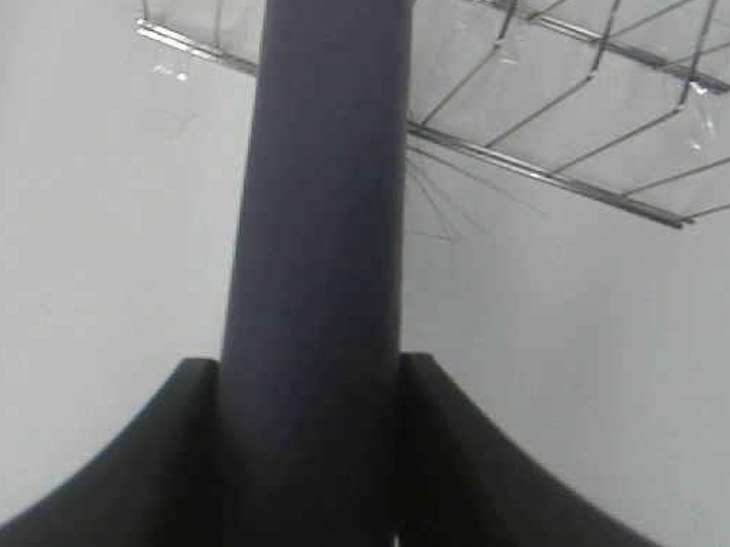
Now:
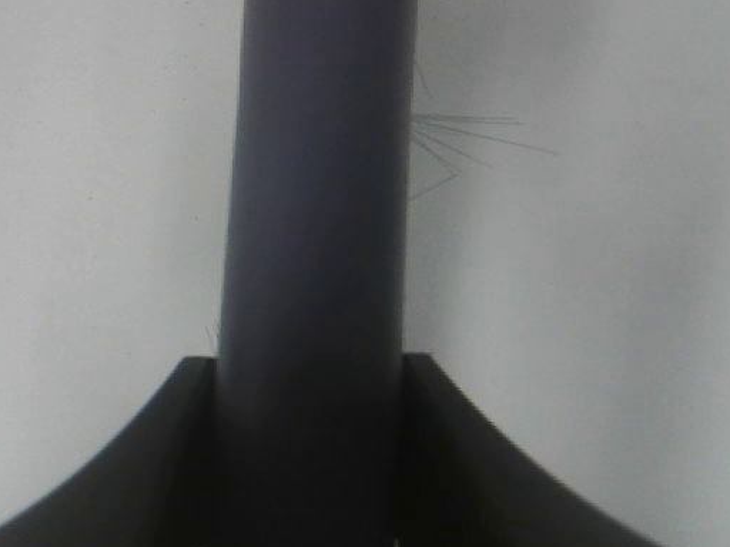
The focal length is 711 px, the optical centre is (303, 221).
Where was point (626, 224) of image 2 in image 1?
[659, 421]
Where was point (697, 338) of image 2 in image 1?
[700, 509]
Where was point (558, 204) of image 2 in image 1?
[618, 400]
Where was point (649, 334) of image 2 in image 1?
[669, 500]
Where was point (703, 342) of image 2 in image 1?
[703, 513]
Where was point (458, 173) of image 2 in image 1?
[558, 367]
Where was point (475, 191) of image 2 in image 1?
[567, 381]
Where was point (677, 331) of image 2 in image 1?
[687, 502]
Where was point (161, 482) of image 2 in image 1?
on the gripper
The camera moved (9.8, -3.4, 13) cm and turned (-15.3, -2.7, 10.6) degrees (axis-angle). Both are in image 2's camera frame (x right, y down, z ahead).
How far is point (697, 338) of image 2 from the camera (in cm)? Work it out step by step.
In image 1: (700, 509)
Lens distortion: small
With the camera's turn undone = (700, 509) rotated by (15.3, 2.7, -10.6) degrees = (750, 234)
Disparity in y = 234 - 338 = -104 px
Pixels from centre = 234 - 221 = 13 px
Depth = (focal length × move down - pixels from centre × move ahead) / disparity = (711 × (-3.4) - 13 × 13) / (-104) = (-2417.4 - 169) / (-104) = -2586.4 / (-104) = 24.9 cm
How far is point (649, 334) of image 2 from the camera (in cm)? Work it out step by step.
In image 1: (669, 500)
Lens distortion: small
With the camera's turn undone = (669, 500) rotated by (15.3, 2.7, -10.6) degrees = (719, 231)
Disparity in y = 231 - 334 = -103 px
Pixels from centre = 231 - 221 = 10 px
Depth = (focal length × move down - pixels from centre × move ahead) / disparity = (711 × (-3.4) - 10 × 13) / (-103) = (-2417.4 - 130) / (-103) = -2547.4 / (-103) = 24.7 cm
